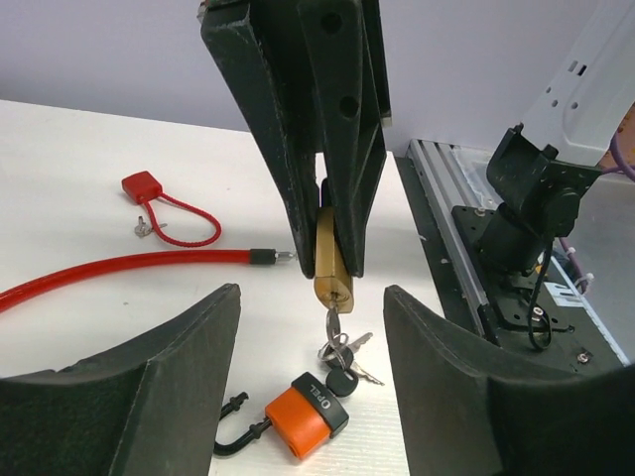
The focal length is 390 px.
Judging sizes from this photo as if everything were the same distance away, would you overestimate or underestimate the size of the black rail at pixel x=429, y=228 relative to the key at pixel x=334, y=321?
underestimate

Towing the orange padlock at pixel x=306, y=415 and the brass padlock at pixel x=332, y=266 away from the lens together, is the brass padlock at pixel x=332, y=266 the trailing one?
yes

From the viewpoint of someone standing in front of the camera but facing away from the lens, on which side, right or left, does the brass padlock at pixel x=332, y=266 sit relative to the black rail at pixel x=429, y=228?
left

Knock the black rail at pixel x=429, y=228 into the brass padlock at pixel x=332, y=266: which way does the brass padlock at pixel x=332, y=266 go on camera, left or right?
left

